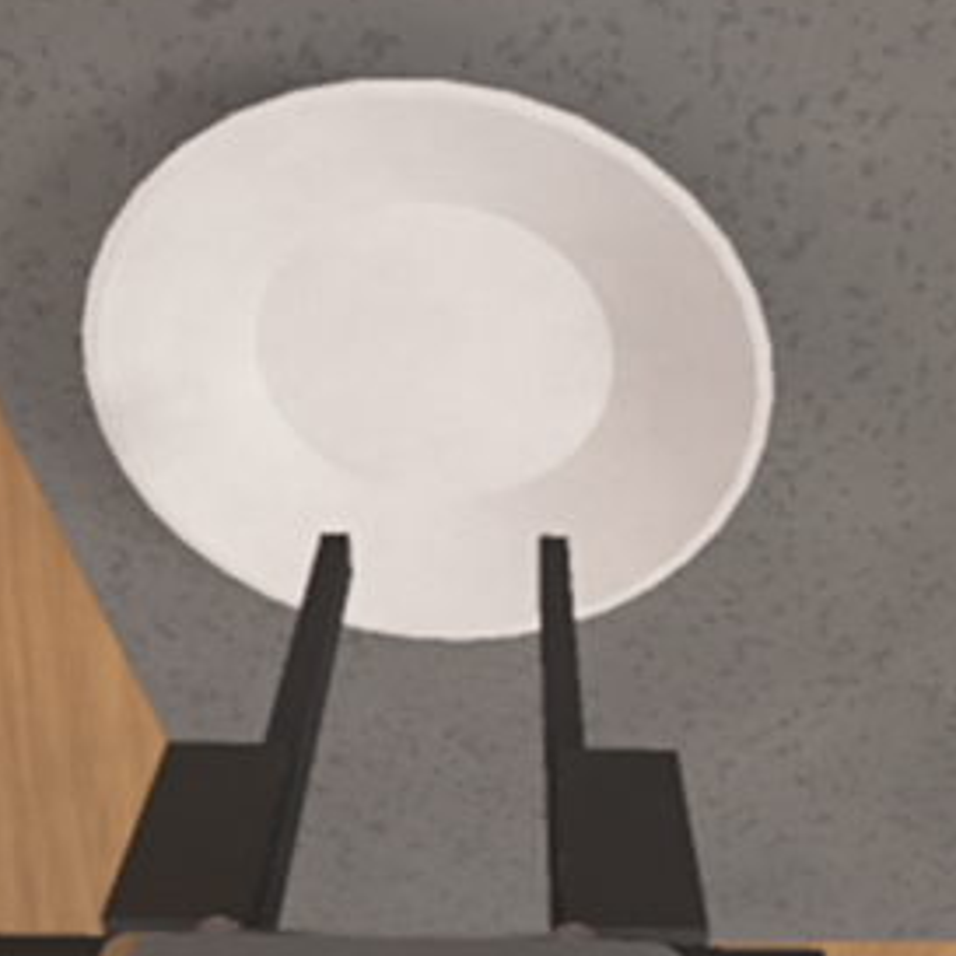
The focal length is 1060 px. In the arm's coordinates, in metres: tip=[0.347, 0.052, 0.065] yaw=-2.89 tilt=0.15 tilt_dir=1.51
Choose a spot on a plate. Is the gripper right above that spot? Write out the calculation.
Plate: pixel (428, 355)
Where the gripper would land: (476, 326)
Error right in the picture ≈ -0.011 m
Error up in the picture ≈ -0.007 m
Picture right, in the arm's axes = (cos(yaw), sin(yaw)) = (cos(-2.89), sin(-2.89)) = (-0.969, -0.249)
Picture up, in the arm's axes = (-sin(yaw), cos(yaw)) = (0.249, -0.969)
Move = error right × picture right + error up × picture up = -0.011 × (-0.969, -0.249) + (-0.007) × (0.249, -0.969) = (0.009, 0.010) m
Goal = tip + move = (0.347, 0.052) + (0.009, 0.010) = (0.356, 0.062) m
Length of the move = √(0.009² + 0.010²) = 0.013 m
Lined up (within 0.02 m)? 0.013 < 0.02, so yes
